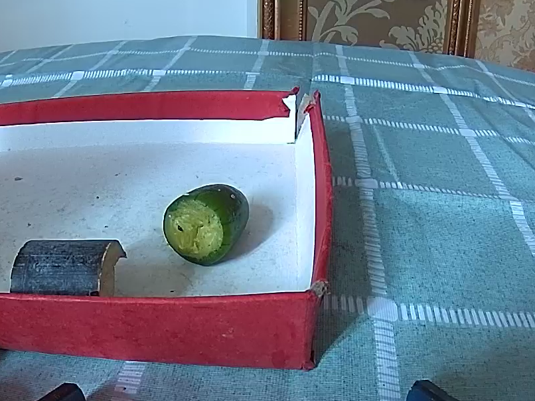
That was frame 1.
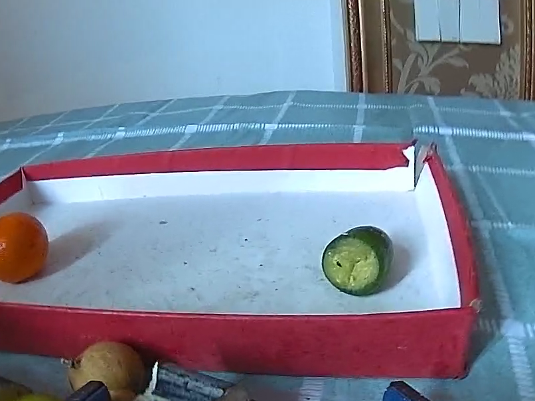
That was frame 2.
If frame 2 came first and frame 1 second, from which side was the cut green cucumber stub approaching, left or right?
right
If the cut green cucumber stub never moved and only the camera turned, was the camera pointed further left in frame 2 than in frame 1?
yes
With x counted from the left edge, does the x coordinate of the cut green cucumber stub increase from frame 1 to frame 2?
yes
